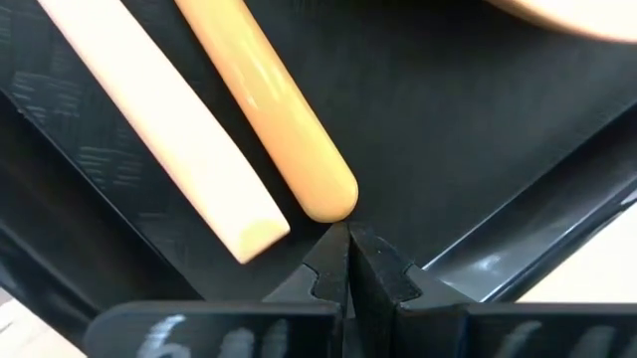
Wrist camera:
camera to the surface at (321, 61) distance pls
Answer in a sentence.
The surface at (321, 61) appears at a camera distance of 4.0 inches.

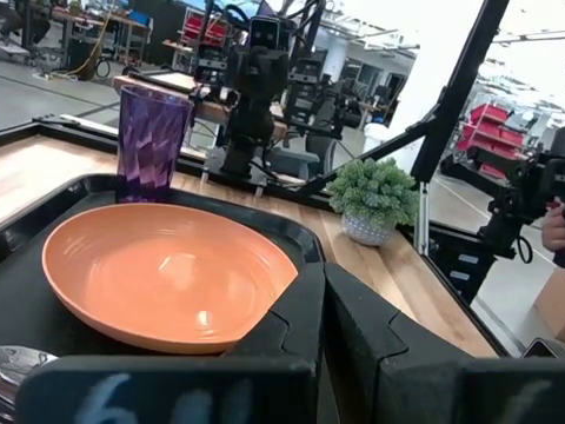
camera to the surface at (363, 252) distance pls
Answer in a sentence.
The surface at (363, 252) appears at a camera distance of 24.9 inches.

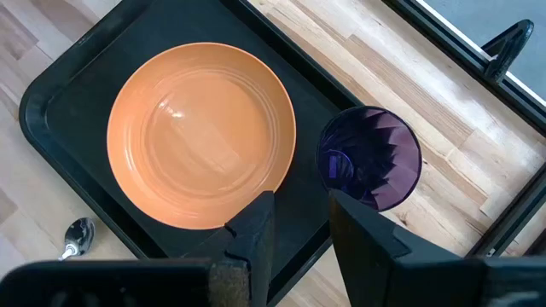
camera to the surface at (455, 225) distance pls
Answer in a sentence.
The surface at (455, 225) appears at a camera distance of 14.9 inches.

